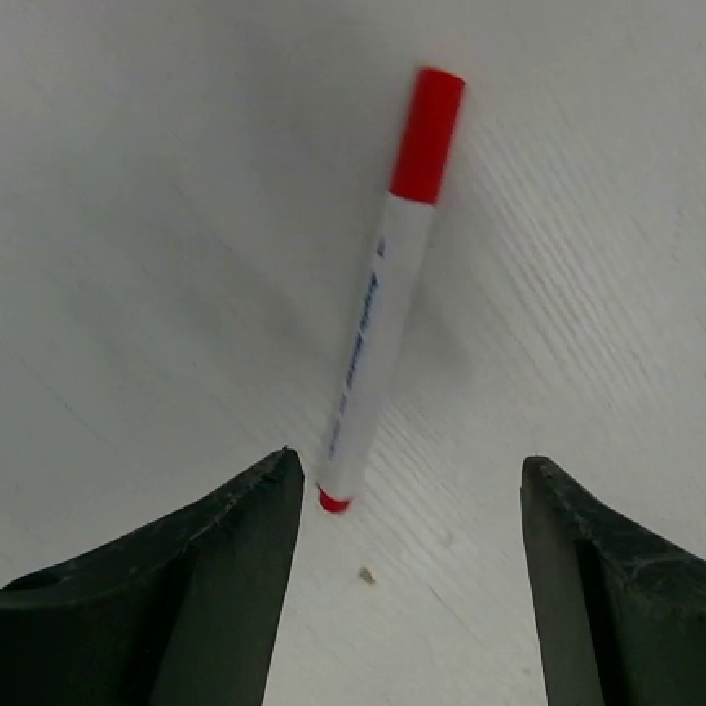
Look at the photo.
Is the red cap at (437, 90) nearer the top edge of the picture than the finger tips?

Yes

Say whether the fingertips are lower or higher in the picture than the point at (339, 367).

Lower

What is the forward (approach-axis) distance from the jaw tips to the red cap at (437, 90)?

Approximately 7.3 cm

